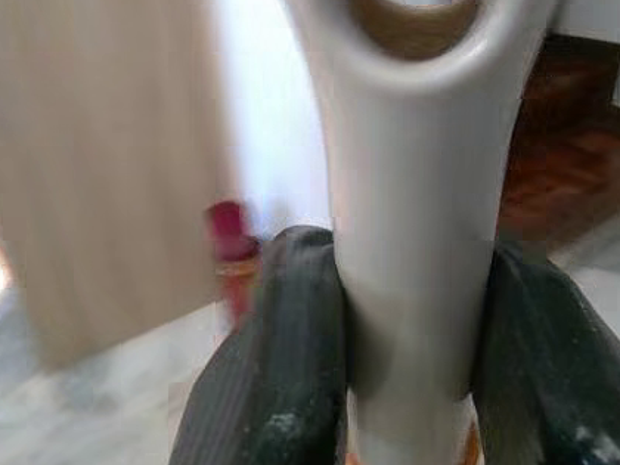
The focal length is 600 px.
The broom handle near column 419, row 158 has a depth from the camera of 6.3 cm.
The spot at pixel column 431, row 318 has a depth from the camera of 7.5 cm.
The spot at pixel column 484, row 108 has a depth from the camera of 6.1 cm.
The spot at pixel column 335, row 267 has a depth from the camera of 7.8 cm.
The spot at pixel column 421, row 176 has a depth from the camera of 6.4 cm.
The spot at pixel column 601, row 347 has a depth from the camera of 6.3 cm.
